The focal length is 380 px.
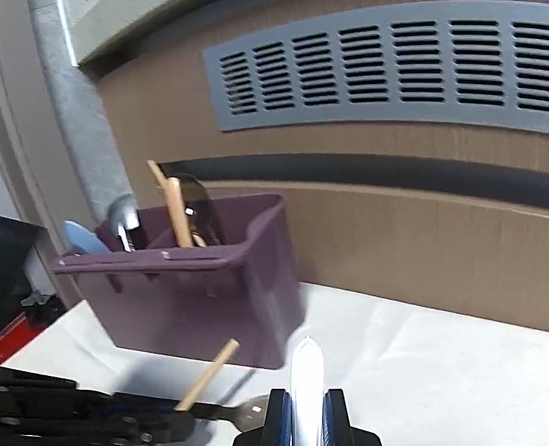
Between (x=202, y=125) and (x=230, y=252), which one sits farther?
(x=202, y=125)

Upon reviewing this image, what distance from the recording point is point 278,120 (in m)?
0.290

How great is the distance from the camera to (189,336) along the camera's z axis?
0.866ft

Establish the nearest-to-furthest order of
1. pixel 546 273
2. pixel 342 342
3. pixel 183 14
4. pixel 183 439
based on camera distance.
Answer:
1. pixel 183 439
2. pixel 546 273
3. pixel 342 342
4. pixel 183 14

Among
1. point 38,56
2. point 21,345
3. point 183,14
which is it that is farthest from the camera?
point 21,345

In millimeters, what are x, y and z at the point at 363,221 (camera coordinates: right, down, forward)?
(68, -2, 286)

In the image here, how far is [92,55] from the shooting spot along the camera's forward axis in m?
0.378

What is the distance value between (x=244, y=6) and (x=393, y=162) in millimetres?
168

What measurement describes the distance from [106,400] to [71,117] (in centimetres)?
35.5

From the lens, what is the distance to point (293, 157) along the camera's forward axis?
305mm

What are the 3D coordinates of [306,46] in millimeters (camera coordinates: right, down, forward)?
(20, -128, 246)

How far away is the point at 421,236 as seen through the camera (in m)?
0.259

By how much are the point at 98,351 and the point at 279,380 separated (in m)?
0.191

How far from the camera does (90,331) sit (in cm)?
34.8

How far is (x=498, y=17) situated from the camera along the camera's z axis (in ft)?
0.529

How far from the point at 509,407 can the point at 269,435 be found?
175 millimetres

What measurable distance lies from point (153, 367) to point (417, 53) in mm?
300

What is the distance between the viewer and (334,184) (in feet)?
0.972

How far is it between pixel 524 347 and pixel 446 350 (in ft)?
0.193

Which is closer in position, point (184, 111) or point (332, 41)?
point (332, 41)

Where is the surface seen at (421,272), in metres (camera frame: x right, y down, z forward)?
(0.112, 0.035, 0.269)

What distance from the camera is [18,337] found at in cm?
135.9

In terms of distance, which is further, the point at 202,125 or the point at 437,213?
the point at 202,125
